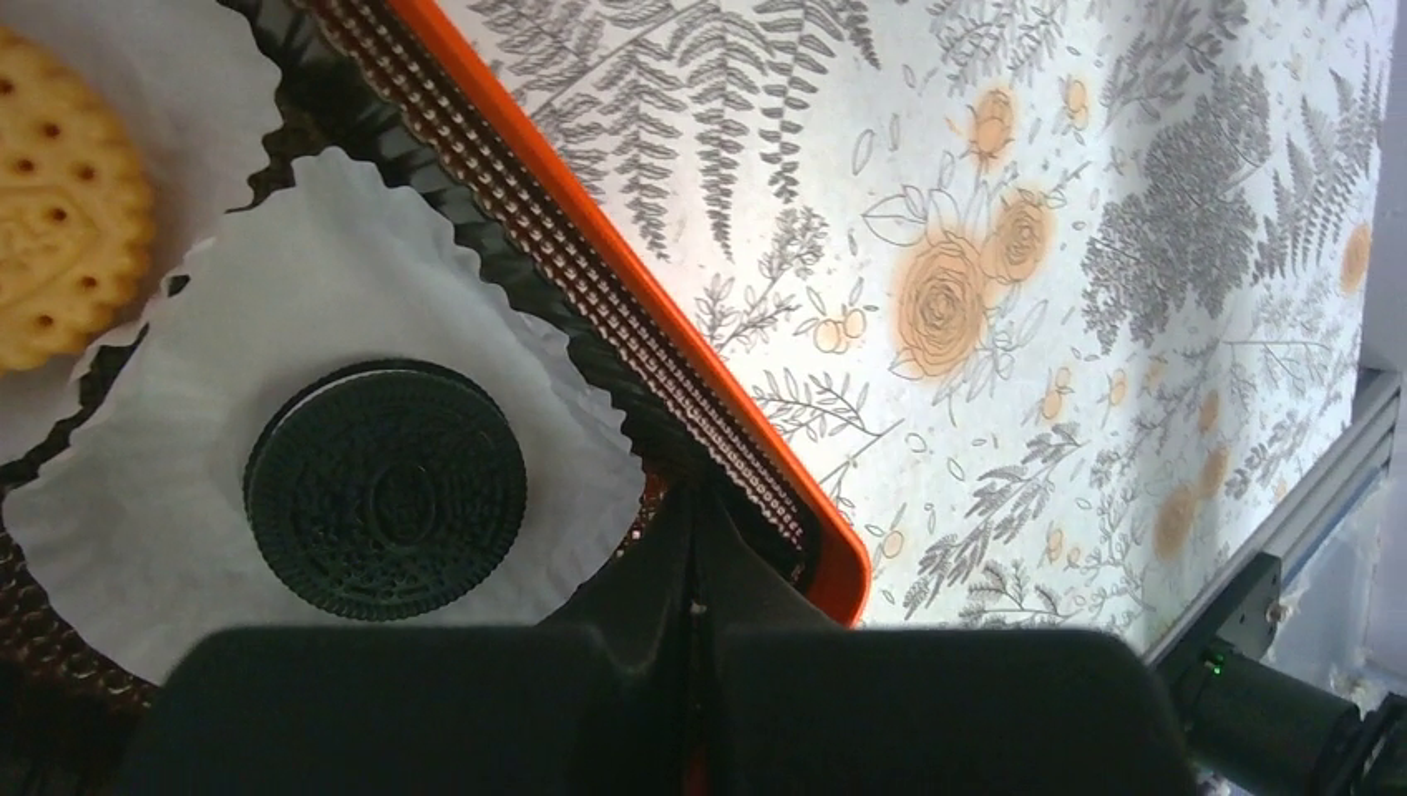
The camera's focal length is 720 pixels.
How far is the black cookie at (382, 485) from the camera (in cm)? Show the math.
Real size ≈ 5.0 cm
Edge pixels: (328, 376), (443, 606)
Size in pixels = √((443 − 328)² + (606 − 376)²) = 257 px
Depth = focal length × real size ÷ size in pixels = 720 × 5.0 ÷ 257 = 14.0 cm
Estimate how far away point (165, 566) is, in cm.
12.0
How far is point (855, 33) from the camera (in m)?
0.180
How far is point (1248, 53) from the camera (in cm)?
29.5
